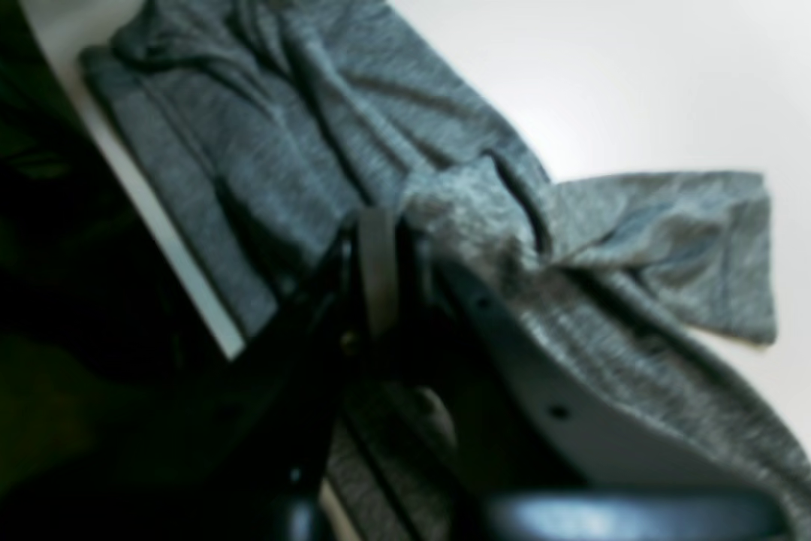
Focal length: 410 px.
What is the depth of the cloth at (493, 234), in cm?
24.2
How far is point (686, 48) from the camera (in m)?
0.268
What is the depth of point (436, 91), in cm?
25.5
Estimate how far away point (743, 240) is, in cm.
22.3
